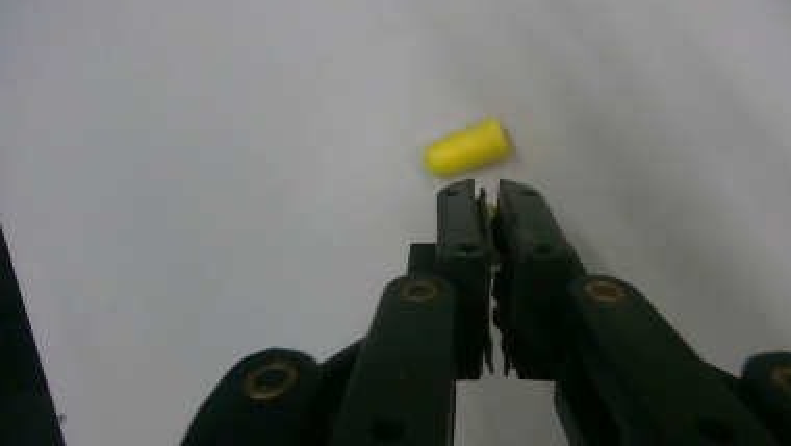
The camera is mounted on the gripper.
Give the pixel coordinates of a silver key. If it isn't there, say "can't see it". can't see it
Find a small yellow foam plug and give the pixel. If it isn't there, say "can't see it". <465, 146>
